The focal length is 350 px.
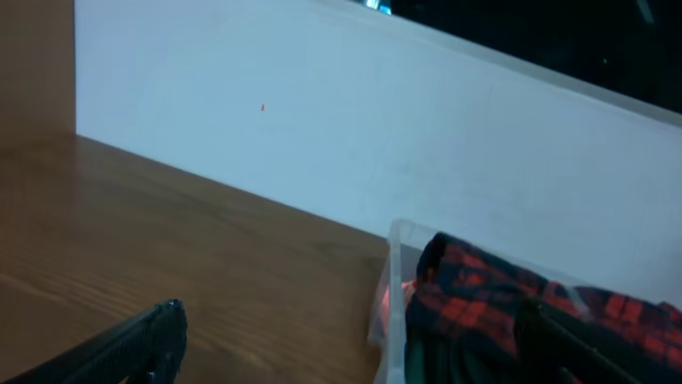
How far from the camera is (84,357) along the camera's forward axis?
6.4cm

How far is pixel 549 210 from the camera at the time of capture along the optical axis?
2.085 feet

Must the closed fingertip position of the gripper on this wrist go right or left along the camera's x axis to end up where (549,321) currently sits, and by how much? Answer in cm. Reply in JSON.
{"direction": "right", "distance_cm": 4.7}

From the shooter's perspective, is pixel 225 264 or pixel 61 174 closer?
pixel 225 264

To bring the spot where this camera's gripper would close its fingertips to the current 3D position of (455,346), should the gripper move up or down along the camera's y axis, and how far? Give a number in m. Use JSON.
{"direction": "down", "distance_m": 0.113}

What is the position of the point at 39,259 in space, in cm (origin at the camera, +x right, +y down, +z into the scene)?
(-35.2, 7.7, 39.6)

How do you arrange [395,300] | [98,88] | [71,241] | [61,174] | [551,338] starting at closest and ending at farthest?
[551,338], [395,300], [71,241], [61,174], [98,88]

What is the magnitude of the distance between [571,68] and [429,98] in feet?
0.913

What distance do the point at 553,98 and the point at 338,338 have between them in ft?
1.666

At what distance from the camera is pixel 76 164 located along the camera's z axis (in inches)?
23.01

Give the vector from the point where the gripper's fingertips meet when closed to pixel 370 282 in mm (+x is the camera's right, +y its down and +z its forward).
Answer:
(43, 107, 453)

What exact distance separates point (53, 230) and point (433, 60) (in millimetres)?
599

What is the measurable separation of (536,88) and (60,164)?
80.0 centimetres

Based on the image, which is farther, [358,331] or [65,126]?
[65,126]

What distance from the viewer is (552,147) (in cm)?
59.5

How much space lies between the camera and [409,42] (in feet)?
1.848

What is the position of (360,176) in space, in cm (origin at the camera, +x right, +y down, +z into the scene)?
(3.2, -3.1, 65.4)

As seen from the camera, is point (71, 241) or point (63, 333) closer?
point (63, 333)

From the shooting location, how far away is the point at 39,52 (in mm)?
562

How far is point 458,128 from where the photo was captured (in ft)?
1.975

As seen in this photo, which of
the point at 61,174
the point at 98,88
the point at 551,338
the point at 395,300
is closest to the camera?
the point at 551,338

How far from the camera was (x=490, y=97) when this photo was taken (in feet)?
1.898

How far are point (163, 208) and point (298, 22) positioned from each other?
376 mm

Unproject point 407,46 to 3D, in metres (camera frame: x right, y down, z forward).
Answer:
(0.105, -0.240, 0.566)

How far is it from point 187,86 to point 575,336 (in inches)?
27.20

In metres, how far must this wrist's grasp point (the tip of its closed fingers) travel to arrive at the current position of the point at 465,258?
0.310

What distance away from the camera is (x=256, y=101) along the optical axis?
2.062 ft
